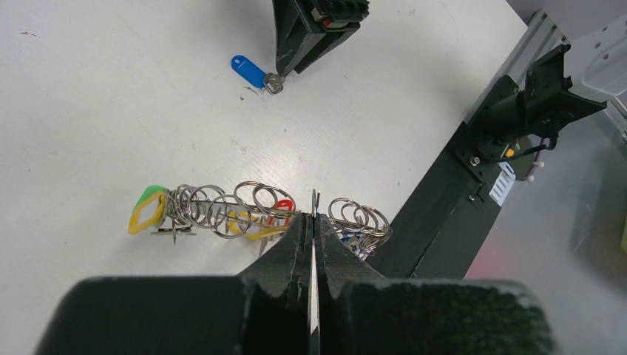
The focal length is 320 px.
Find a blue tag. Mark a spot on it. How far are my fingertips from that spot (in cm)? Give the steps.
Where the fingertips would meet: pixel (314, 220), depth ≈ 14.9 cm
Blue tag: pixel (242, 66), depth ≈ 37.5 cm
Forward = object depth - fingertip depth = 37.5 - 14.9 = 22.6 cm
Right of the fingertips ≈ -8.6 cm
Down from the fingertips ≈ -15.2 cm
Distance = √(forward² + right² + down²) = √(22.6² + (-8.6)² + (-15.2)²) = 28.6 cm
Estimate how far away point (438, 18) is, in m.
0.50
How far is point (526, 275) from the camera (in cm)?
46.7
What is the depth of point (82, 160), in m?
0.30
